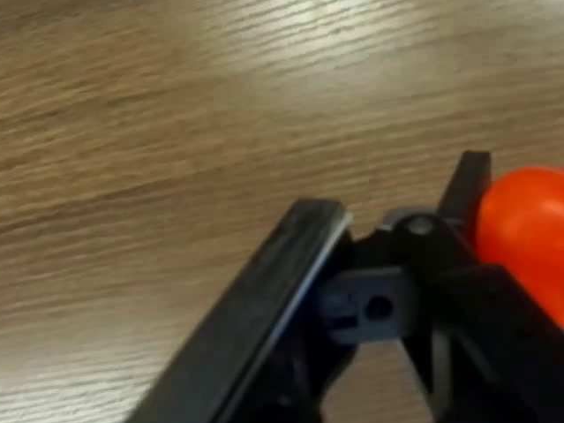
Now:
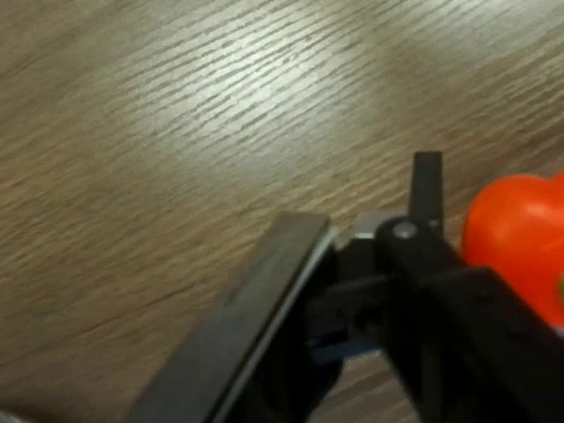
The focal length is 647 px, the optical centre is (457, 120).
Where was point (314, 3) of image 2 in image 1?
hidden
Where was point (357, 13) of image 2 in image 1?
hidden
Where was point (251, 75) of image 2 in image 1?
hidden
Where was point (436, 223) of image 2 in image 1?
on the gripper
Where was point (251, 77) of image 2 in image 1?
hidden
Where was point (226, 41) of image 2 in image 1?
hidden
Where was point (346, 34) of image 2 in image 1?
hidden
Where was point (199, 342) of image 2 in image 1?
on the gripper
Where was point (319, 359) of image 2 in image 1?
on the gripper
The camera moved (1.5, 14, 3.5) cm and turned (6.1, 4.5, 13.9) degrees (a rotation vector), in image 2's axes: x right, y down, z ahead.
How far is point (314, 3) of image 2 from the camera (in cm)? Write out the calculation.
Match in image 1: hidden, so can't triangulate
Depth ~ 21.5 cm
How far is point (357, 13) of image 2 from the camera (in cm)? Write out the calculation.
Match in image 1: hidden, so can't triangulate
Depth ~ 21.3 cm
